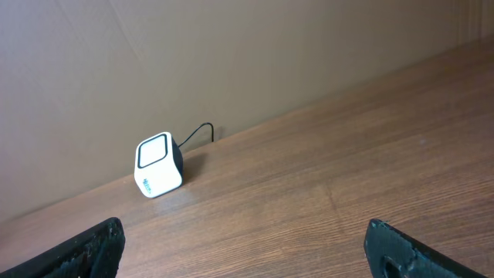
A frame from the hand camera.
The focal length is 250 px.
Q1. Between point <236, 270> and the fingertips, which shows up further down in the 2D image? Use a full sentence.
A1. In the 2D image, point <236, 270> appears further down.

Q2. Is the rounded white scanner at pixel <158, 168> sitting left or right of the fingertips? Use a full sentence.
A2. Compared with the jaws, the rounded white scanner at pixel <158, 168> is off to the left.

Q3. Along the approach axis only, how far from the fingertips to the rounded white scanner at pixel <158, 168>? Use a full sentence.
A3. Along where the gripper points, the separation between its tips and the rounded white scanner at pixel <158, 168> is 35.7 centimeters.

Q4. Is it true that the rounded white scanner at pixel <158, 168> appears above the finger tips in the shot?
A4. Yes.

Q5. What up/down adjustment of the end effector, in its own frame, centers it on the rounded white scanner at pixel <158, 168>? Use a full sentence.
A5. For the arm to point straight at the rounded white scanner at pixel <158, 168>, its up/down shift in the gripper's own frame is 19.2 centimeters down.

